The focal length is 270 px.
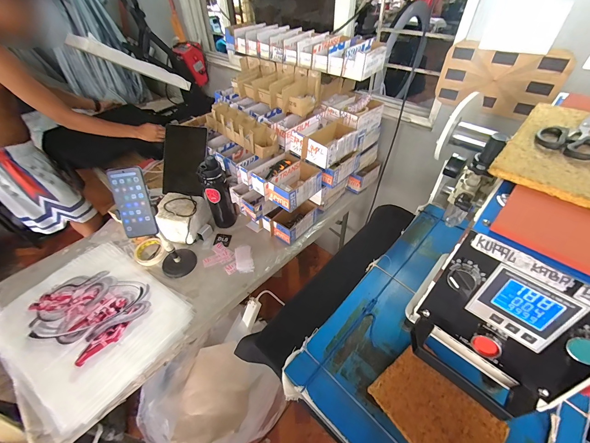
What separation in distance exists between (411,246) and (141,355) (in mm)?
748

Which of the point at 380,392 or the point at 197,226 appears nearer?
the point at 380,392

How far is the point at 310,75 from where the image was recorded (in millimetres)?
910

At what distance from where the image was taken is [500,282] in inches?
10.82

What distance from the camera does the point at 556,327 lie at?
10.04 inches

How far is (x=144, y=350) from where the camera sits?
70.4cm

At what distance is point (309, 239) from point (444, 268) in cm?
68.3

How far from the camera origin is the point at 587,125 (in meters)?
0.377

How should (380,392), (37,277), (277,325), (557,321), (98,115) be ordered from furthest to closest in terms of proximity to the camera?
(98,115)
(37,277)
(277,325)
(380,392)
(557,321)

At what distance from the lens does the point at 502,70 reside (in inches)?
28.56

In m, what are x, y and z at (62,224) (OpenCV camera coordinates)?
(-1.238, 0.016, 1.425)

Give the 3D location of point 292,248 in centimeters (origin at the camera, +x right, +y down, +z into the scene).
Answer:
(-0.7, 9.4, 93.6)

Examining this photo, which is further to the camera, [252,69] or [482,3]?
[252,69]

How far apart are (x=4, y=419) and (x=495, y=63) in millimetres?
1589

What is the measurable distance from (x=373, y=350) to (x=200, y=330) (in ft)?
1.595

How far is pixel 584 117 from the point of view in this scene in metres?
0.398

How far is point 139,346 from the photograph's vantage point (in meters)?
0.709

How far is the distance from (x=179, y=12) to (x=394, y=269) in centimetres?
185.1

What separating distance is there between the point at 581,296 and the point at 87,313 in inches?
41.10

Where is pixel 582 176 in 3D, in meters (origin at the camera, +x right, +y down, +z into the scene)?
(0.330, -0.052, 0.307)

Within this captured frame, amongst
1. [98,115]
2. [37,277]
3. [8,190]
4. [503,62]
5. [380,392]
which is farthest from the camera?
[98,115]

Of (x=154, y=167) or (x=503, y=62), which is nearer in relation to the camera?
(x=503, y=62)

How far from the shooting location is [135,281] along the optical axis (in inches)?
33.84
